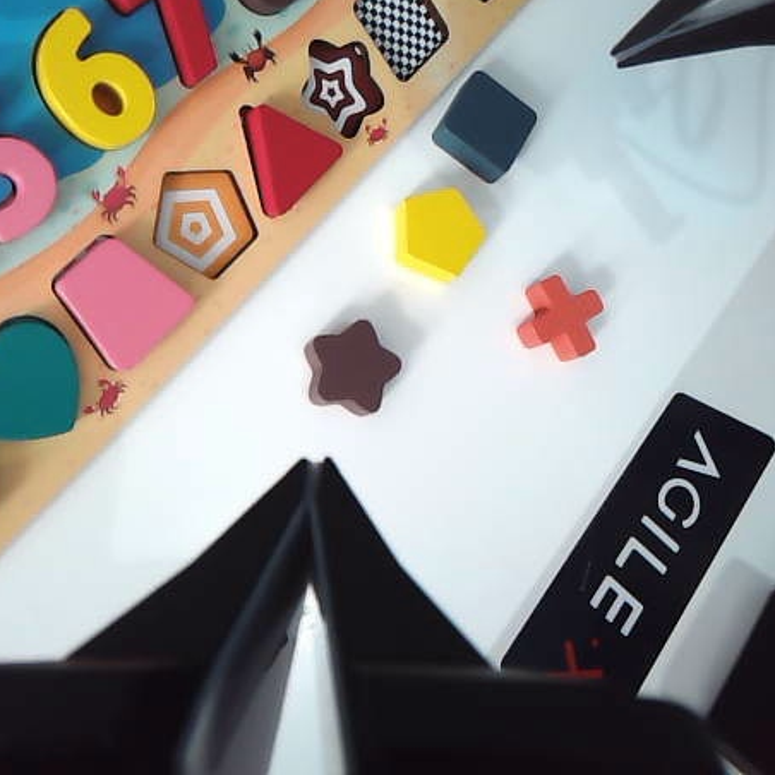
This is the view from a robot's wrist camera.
<question>Please state where the brown star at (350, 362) is relative to the camera as three numbers (x, y, z) in m, using axes x right, y up, z backward.</question>
<answer>(-0.002, 0.001, -0.270)</answer>
